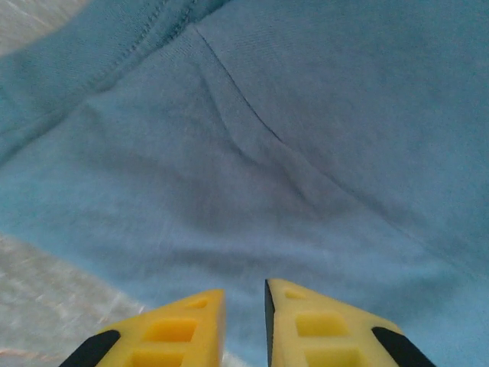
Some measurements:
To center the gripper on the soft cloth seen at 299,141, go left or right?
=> right
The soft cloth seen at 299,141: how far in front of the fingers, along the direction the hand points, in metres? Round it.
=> 0.03
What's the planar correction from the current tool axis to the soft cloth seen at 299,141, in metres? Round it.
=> right 0.02 and up 0.04
